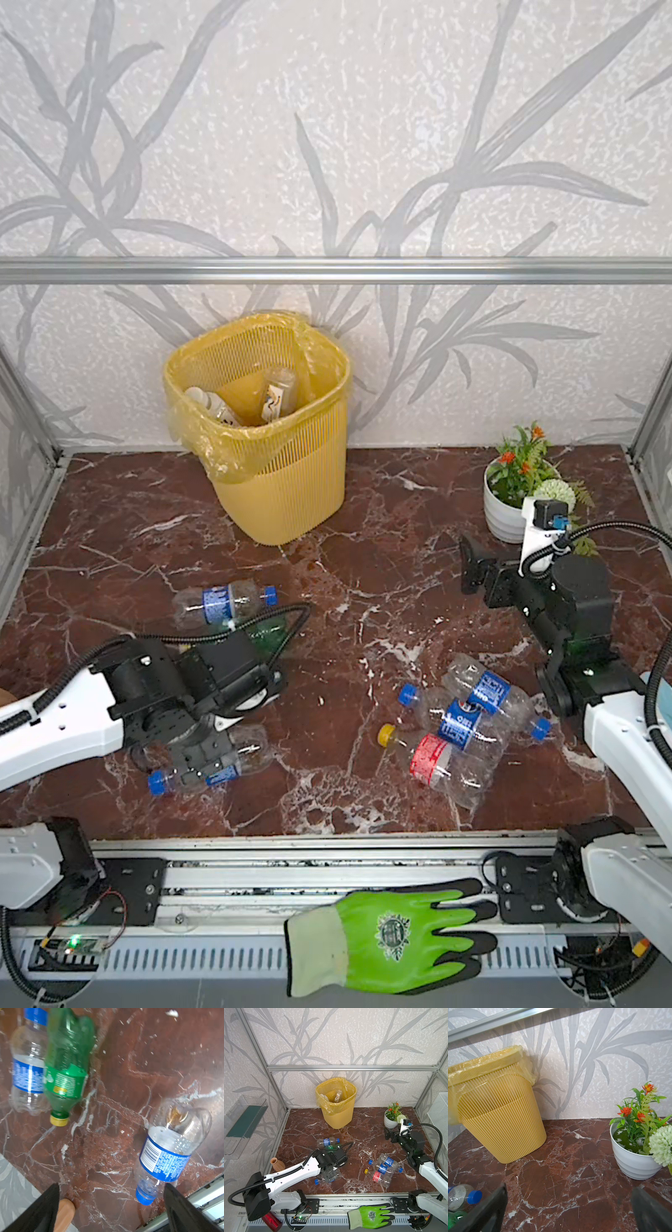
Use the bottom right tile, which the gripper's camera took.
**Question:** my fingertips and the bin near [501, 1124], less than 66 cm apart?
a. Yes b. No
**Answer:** a

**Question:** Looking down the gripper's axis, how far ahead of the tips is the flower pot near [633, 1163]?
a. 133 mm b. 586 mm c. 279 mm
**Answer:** a

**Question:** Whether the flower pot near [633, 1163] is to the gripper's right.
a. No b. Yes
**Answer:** b

